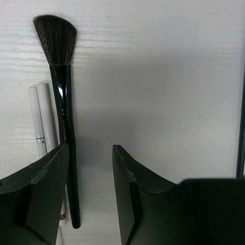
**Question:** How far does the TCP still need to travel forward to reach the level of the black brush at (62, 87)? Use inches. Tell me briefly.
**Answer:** 1.4in.

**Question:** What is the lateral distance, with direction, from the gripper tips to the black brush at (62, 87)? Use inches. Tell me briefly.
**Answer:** Looks like 0.8in to the left.

